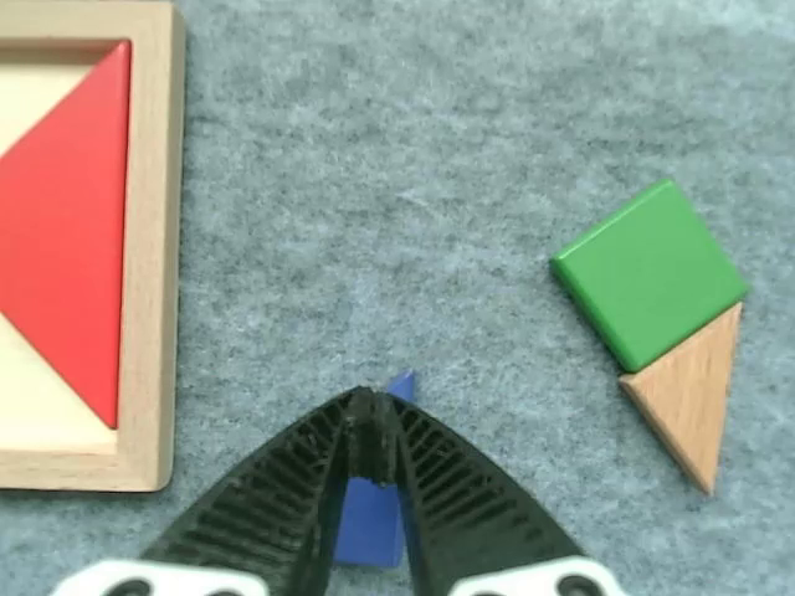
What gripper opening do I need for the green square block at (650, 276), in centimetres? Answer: Roughly 3.6 centimetres
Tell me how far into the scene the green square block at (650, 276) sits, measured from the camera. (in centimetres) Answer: Roughly 13.6 centimetres
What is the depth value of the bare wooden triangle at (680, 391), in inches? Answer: Roughly 5.3 inches
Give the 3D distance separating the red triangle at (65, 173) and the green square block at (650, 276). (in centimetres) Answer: Roughly 14.3 centimetres
